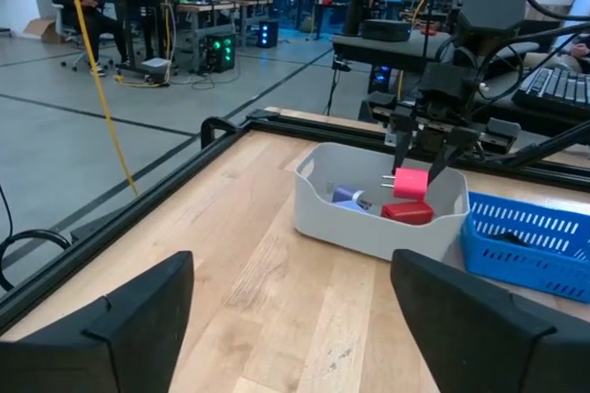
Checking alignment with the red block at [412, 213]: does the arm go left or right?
right
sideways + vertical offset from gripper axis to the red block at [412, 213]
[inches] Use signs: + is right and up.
(6.9, -4.2)
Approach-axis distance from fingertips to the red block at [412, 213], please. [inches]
11.9
